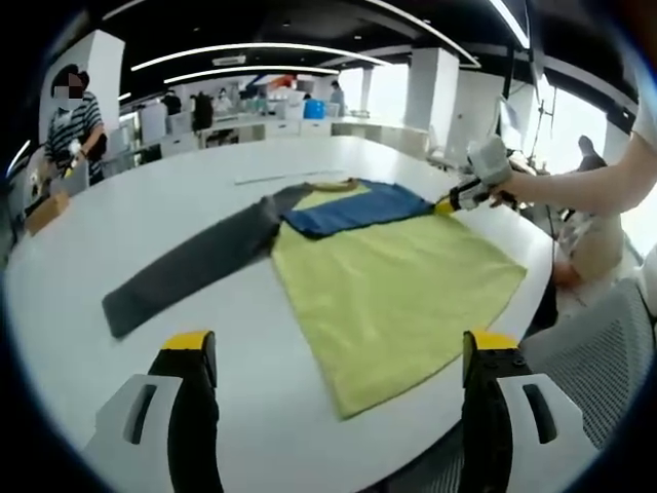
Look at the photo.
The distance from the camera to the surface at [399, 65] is 148.4in.
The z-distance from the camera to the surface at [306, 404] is 5.5in.
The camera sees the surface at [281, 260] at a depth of 10.6in.
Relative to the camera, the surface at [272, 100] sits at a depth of 180.7in.
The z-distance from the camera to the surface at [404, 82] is 153.3in.
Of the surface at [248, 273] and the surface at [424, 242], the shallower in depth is the surface at [248, 273].
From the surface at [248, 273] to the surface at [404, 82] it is 216.8in.
